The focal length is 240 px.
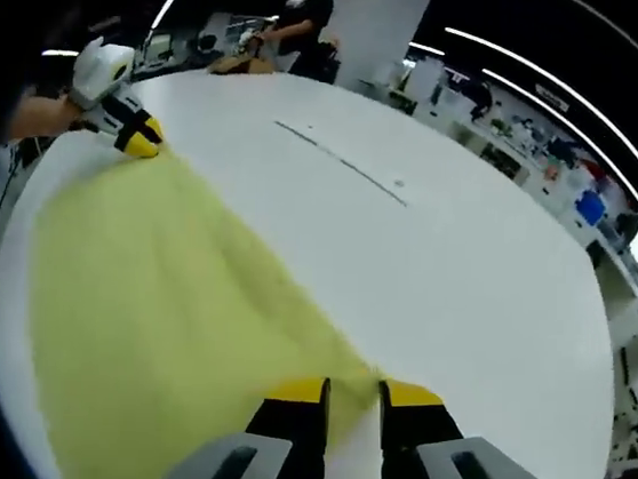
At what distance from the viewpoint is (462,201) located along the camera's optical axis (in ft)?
1.06

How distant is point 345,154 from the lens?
13.29 inches

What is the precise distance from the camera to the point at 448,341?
144 mm

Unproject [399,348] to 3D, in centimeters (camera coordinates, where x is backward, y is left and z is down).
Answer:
(-13.6, -5.0, 6.9)

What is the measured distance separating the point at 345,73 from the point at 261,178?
2616 millimetres

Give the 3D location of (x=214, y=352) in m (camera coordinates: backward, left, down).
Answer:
(-0.110, 0.057, 0.058)

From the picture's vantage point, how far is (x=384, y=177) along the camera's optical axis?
0.31m

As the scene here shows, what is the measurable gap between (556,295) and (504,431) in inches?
9.80

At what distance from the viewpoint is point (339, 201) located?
0.24 metres

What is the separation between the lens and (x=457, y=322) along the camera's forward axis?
157 mm

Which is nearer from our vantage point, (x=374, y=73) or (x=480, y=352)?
(x=480, y=352)

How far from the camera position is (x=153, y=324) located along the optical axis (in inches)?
4.42

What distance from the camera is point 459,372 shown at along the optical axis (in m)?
0.13

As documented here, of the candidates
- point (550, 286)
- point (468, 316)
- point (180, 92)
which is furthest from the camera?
point (180, 92)

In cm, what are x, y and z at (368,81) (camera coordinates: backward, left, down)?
(-214.8, -45.9, -169.9)

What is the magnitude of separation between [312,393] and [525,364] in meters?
0.19

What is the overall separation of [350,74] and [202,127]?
250.5 cm

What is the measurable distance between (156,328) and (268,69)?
1.37 metres

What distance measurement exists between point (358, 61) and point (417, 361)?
9.447 feet

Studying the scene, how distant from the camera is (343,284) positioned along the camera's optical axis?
167mm

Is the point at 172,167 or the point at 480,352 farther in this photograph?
the point at 172,167

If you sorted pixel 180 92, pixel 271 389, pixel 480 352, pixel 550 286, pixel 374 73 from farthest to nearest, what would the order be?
pixel 374 73, pixel 180 92, pixel 550 286, pixel 480 352, pixel 271 389

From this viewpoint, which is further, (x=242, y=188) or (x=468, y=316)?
(x=242, y=188)
